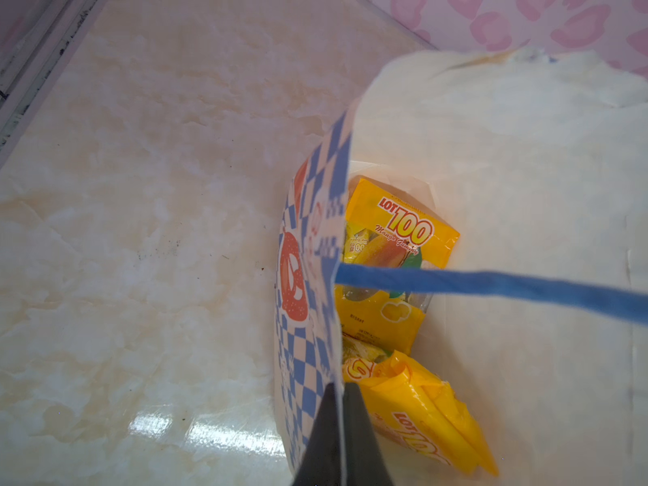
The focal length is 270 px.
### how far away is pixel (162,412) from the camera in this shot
29.1 cm

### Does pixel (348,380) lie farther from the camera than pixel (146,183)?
no

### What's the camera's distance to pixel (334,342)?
8.3 cm

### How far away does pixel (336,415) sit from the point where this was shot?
7.7 cm

